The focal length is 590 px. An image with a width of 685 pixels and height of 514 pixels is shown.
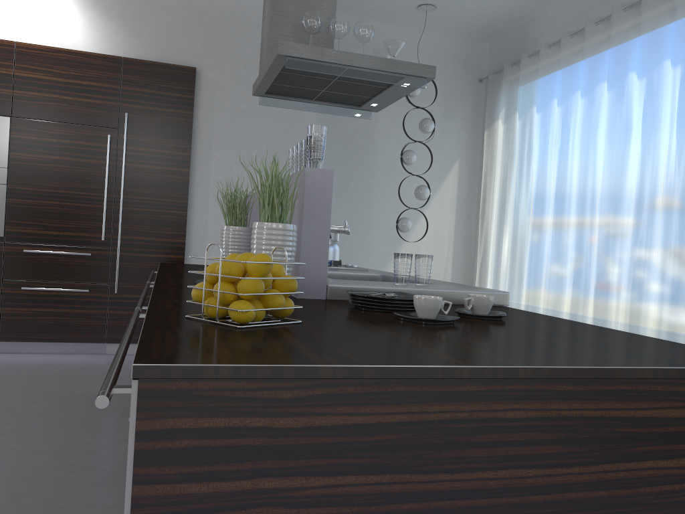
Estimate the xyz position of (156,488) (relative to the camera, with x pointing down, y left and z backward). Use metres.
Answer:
(0.33, 0.27, -0.86)

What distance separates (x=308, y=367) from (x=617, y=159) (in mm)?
4502

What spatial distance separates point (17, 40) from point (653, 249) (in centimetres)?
519

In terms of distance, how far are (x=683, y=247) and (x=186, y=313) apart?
3.81 m

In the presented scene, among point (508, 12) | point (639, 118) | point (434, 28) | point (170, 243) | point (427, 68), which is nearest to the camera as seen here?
point (427, 68)

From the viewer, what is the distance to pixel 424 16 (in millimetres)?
6209

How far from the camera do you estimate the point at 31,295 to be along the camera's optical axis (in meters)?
4.81

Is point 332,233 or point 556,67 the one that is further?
point 332,233

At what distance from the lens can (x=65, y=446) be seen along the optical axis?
284 centimetres

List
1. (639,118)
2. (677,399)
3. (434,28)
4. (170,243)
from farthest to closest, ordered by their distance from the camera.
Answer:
1. (434,28)
2. (170,243)
3. (639,118)
4. (677,399)

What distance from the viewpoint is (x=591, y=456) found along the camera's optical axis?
107 centimetres

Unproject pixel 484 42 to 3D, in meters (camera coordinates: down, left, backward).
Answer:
(-2.48, -1.64, -6.85)

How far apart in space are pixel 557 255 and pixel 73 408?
4.09 m

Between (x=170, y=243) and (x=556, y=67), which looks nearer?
(x=170, y=243)

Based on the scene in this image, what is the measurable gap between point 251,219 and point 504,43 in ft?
15.1

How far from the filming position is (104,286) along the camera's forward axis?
195 inches

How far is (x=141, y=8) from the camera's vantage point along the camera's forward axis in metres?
5.03

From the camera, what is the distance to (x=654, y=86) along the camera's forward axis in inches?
173

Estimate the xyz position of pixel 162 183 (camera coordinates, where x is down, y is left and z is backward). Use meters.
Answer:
(-0.63, 1.54, -5.07)

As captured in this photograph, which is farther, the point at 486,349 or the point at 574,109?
the point at 574,109

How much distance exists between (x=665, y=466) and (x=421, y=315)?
653 millimetres

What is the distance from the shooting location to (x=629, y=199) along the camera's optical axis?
4582 millimetres

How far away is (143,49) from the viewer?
199 inches
